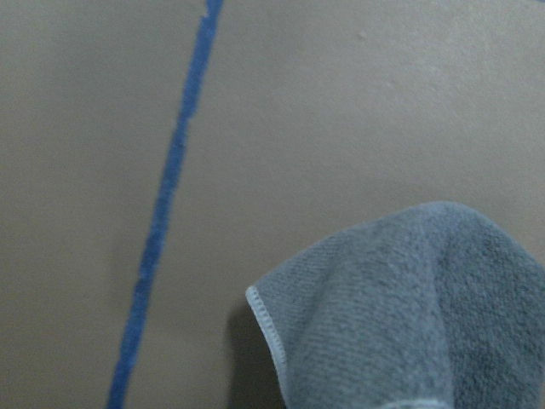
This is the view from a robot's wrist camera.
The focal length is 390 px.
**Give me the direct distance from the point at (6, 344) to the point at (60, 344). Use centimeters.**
Estimated: 3.0 centimeters.

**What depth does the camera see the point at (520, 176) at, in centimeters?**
Looks like 19.6 centimeters.

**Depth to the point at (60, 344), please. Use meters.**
0.204 meters.

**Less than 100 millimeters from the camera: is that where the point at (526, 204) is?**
no

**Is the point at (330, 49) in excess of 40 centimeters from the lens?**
no

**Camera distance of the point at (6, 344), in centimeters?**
That's 20.6 centimeters.

